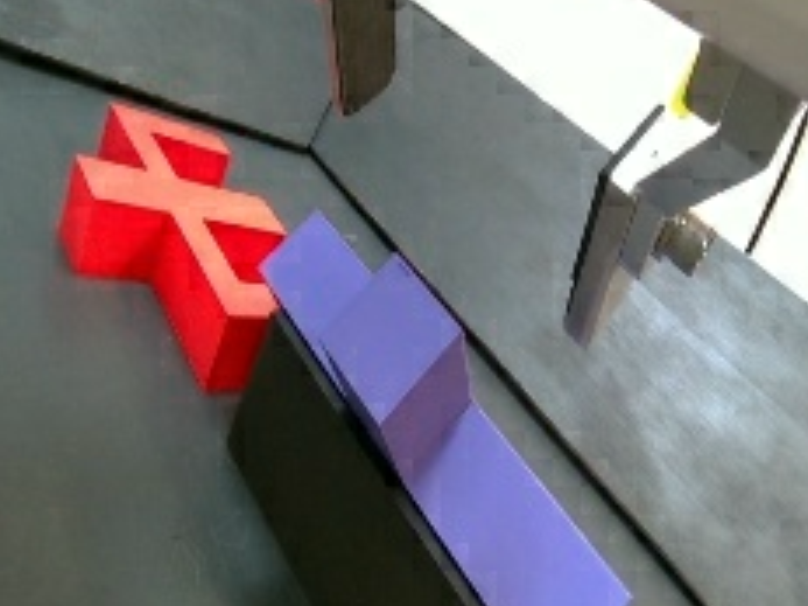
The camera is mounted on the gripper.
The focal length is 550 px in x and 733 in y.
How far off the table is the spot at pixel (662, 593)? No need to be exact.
It's 0 inches up.

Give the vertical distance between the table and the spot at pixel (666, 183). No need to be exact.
It's 6 inches up.

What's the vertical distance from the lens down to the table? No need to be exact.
It's 6 inches up.

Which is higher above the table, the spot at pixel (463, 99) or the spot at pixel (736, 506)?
The spot at pixel (463, 99) is higher.

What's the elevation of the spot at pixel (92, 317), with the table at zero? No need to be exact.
It's 0 inches up.

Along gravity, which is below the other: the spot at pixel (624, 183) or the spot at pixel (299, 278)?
The spot at pixel (299, 278) is lower.

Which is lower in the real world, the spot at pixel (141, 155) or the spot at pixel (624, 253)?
The spot at pixel (141, 155) is lower.

